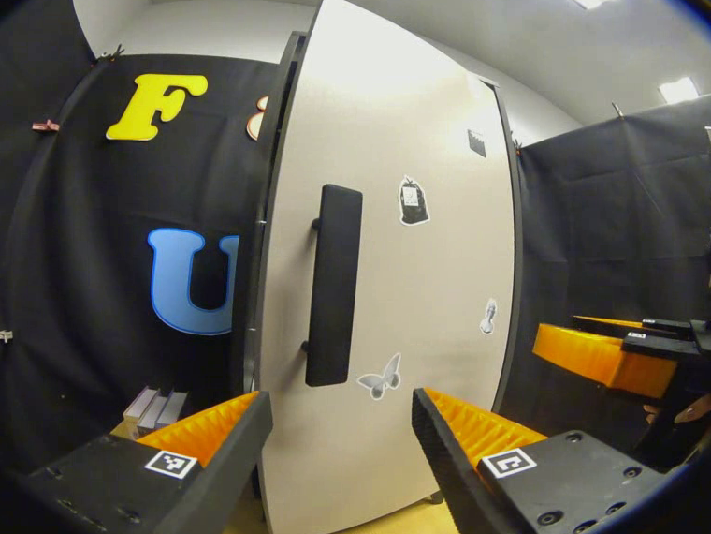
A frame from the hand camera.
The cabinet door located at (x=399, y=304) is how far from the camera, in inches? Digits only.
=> 11.2
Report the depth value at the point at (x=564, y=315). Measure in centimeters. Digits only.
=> 109.2
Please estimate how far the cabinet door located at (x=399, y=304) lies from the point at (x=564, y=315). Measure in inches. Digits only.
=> 48.3
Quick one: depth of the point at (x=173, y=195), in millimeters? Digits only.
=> 688
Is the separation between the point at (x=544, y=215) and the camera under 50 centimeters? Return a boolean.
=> False
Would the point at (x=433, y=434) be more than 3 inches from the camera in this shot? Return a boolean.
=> True
